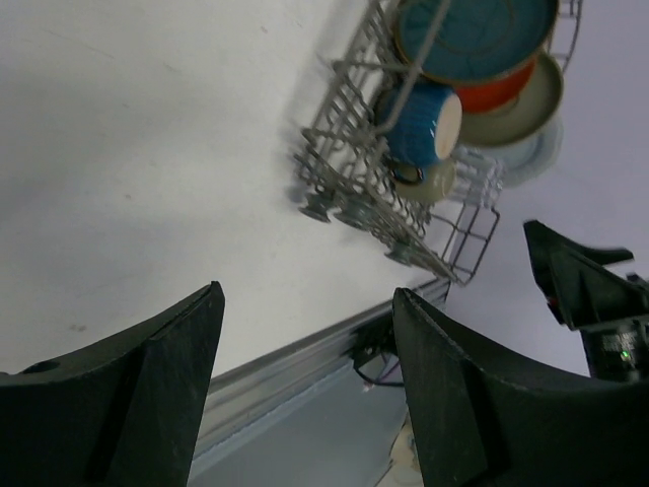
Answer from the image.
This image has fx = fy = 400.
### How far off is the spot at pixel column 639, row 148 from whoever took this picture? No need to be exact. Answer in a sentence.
That's 65 cm.

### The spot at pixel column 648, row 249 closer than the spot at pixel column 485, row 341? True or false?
false

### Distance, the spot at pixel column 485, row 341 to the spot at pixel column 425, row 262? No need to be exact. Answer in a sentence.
I get 35 cm.

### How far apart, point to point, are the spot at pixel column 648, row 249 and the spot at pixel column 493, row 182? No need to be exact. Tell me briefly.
Roughly 38 cm.

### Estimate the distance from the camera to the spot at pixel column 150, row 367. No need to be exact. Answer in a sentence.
I'd say 9 cm.

